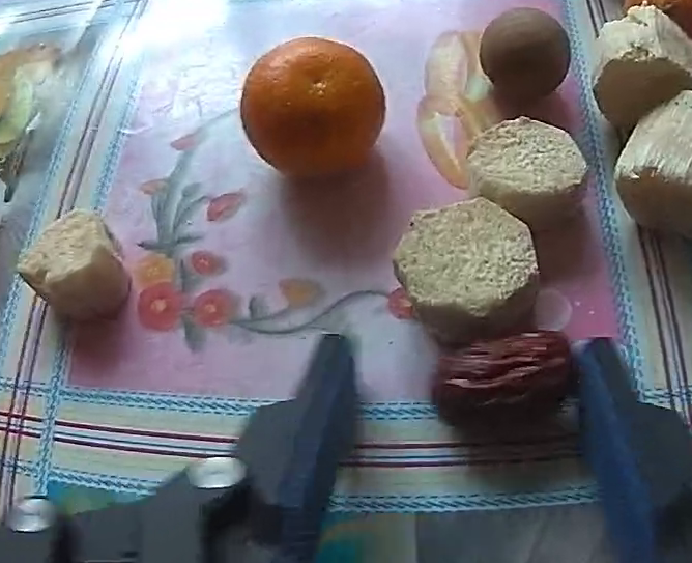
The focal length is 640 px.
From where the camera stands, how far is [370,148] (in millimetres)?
146

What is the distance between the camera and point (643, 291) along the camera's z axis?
130mm

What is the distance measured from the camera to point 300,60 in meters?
0.135

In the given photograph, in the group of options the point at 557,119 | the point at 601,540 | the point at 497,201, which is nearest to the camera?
the point at 601,540

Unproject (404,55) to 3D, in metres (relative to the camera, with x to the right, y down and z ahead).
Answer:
(0.015, -0.063, 0.169)

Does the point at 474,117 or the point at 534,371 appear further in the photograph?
the point at 474,117

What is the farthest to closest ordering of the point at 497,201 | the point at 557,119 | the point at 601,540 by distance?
the point at 557,119, the point at 497,201, the point at 601,540

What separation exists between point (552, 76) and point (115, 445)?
0.439ft

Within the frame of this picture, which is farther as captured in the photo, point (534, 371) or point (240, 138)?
point (240, 138)

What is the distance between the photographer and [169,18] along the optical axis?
19.2cm

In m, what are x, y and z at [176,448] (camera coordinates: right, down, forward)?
(-0.037, 0.036, 0.131)

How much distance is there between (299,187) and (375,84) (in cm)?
3.1

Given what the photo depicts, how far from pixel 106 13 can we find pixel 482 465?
0.186 meters

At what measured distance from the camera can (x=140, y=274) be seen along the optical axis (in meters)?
0.151

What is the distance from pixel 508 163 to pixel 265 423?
75 millimetres

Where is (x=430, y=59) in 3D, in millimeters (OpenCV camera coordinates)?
(22, -61, 167)

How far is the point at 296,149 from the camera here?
139mm

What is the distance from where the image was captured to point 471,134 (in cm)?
15.5

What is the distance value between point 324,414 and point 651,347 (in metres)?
0.072

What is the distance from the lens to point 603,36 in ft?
0.448

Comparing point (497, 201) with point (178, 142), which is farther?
point (178, 142)

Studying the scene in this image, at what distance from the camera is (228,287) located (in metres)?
0.146

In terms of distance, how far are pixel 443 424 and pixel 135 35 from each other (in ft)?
0.503
